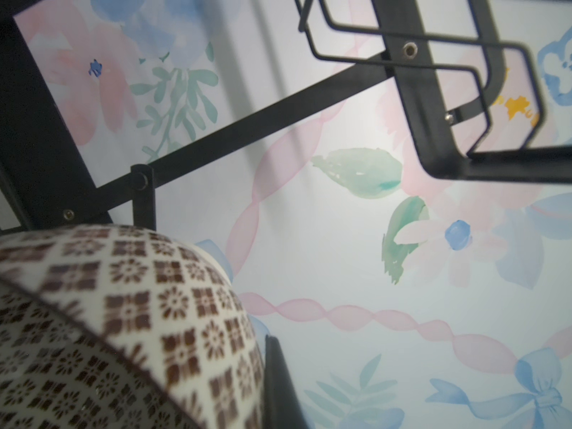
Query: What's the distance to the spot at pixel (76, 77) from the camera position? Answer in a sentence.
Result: The picture puts the spot at pixel (76, 77) at a depth of 18.5 centimetres.
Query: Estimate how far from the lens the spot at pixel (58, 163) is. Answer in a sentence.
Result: In camera coordinates, the spot at pixel (58, 163) has a depth of 11.1 centimetres.
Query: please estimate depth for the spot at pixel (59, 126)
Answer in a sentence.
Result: The z-distance from the camera to the spot at pixel (59, 126) is 10.8 centimetres.
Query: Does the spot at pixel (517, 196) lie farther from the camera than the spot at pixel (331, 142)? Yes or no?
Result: yes
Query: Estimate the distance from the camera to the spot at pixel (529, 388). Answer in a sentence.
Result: The camera is separated from the spot at pixel (529, 388) by 33.4 centimetres.
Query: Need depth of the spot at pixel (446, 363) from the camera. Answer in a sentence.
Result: The distance between the lens and the spot at pixel (446, 363) is 31.2 centimetres.
